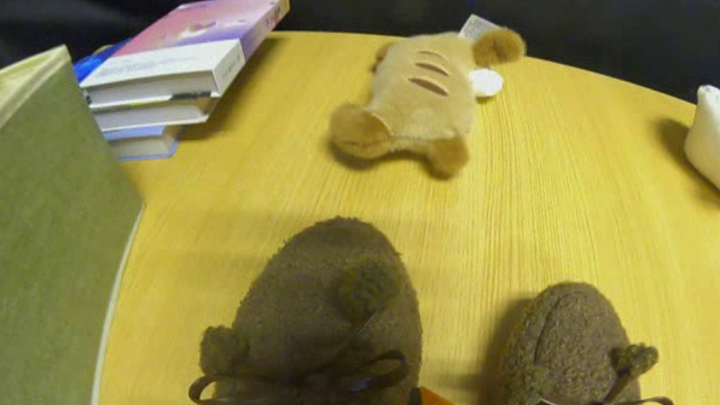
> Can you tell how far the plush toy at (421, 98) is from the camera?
~31.6 cm.
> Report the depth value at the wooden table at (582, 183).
~32.6 cm.
